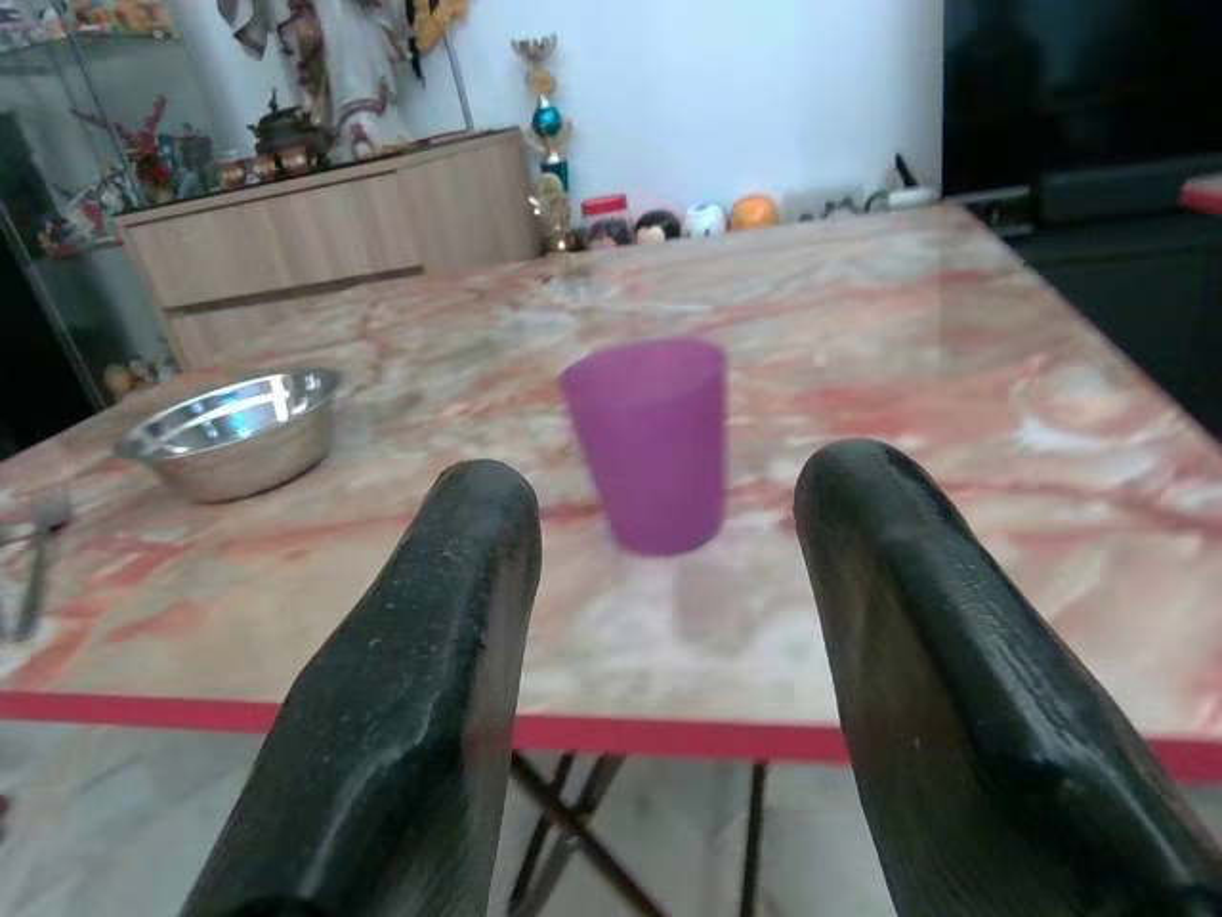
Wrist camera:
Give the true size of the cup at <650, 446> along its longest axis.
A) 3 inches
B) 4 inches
B) 4 inches
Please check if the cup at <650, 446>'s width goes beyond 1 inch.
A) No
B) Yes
B) Yes
